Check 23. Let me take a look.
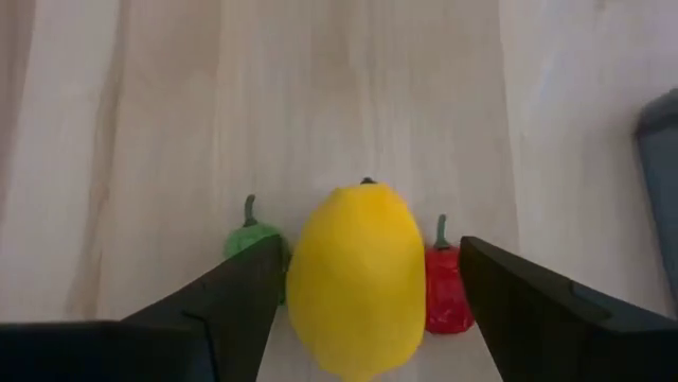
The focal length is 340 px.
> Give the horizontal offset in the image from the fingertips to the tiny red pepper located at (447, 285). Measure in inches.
1.1 inches right
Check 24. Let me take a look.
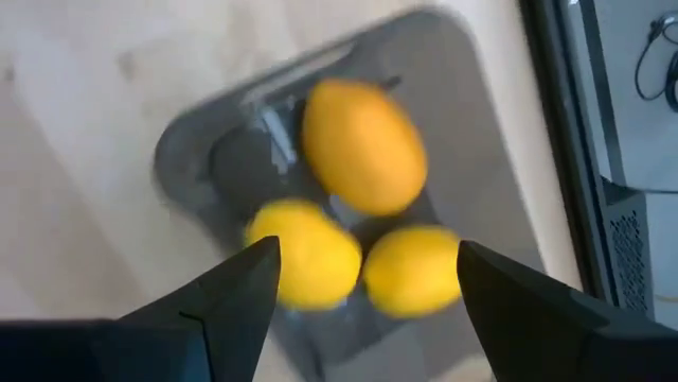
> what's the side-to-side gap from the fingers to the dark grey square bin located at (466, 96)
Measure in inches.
2.8 inches right
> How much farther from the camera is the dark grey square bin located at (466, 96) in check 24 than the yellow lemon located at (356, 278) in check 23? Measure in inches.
5.0 inches
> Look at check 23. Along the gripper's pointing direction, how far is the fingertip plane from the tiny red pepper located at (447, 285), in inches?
about 0.3 inches
